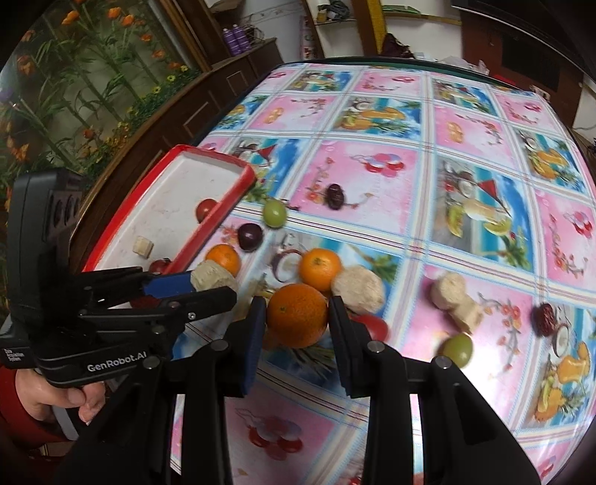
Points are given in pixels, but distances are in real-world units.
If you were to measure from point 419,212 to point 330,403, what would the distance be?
0.183 meters

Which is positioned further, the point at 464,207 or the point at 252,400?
the point at 464,207

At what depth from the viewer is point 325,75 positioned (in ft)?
1.336

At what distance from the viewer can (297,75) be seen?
0.425m

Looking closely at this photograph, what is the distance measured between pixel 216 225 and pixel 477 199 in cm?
29.0

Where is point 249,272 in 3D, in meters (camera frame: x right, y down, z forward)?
(-0.045, 0.025, 0.218)

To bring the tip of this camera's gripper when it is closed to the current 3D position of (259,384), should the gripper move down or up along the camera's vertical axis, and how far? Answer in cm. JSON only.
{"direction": "down", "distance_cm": 7.8}

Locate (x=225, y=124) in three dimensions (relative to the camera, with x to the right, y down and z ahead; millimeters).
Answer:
(-134, -230, 379)

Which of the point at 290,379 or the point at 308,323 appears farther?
the point at 290,379

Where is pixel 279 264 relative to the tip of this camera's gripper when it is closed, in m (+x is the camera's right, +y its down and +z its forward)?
(-0.016, -0.020, 0.083)

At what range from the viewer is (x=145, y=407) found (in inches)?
1.63

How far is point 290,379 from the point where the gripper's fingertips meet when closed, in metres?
0.075

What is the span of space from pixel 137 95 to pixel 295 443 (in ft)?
4.363

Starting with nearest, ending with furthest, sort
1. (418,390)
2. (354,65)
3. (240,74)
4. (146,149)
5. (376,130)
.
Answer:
(418,390), (376,130), (354,65), (146,149), (240,74)

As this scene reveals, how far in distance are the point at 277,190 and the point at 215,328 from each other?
16.5cm

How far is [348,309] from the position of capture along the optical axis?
15.6 cm

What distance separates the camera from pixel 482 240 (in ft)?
0.528

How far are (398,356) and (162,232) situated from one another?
311 millimetres

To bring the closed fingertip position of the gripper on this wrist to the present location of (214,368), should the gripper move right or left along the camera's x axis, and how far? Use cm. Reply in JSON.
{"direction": "left", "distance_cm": 2.8}

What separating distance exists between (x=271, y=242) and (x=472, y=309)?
0.618ft

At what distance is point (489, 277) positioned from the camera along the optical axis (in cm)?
14.5

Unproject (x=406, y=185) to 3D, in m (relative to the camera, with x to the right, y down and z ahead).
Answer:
(0.115, -0.063, 0.213)

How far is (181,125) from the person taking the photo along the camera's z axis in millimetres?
958

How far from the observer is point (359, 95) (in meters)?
0.327

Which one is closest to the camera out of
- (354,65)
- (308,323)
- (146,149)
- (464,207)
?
(308,323)

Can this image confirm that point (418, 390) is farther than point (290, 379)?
No

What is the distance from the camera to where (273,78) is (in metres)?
0.438
